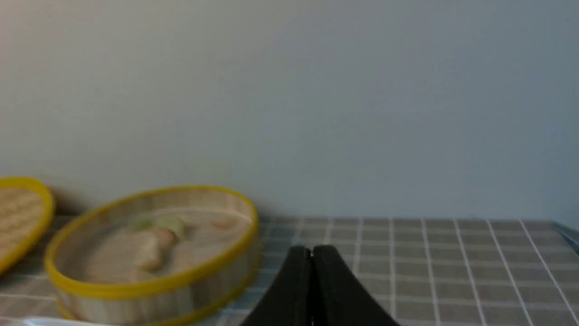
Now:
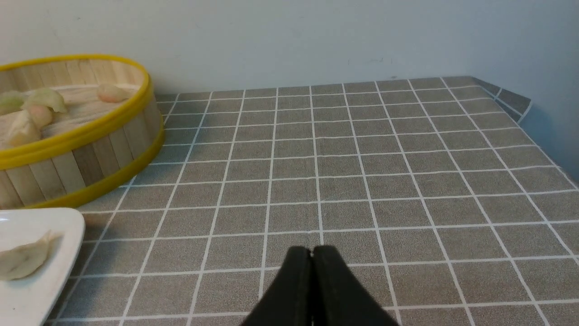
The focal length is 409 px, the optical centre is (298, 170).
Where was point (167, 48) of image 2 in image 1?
[268, 180]
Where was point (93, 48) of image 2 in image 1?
[209, 178]
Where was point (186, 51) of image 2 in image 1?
[283, 184]
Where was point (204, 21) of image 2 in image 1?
[300, 161]
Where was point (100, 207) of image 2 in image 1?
out of view
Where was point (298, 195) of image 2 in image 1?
out of view
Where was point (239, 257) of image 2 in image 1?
out of view
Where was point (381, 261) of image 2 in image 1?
out of view
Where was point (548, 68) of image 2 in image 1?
out of view
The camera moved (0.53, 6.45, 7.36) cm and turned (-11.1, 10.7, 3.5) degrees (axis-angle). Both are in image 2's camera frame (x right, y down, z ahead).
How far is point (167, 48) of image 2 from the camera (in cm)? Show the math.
In image 1: (268, 180)
Lens distortion: small
Without the rotation = (268, 180) rotated by (11.1, -10.7, -3.5) degrees = (186, 103)
Shift in y = 103 - 48 = 55 px
Pixels from centre = 103 - 170 = -67 px
Depth = (focal length * move down - pixels from centre * move ahead) / shift = (409 * 6.45 - (-67) * 7.36) / 55 = (2638.05 - (-493.12)) / 55 = 3131.17 / 55 = 56.9 cm
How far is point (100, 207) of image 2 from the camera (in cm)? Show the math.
In image 1: out of view, so can't triangulate
Estimated depth ~ 39.1 cm
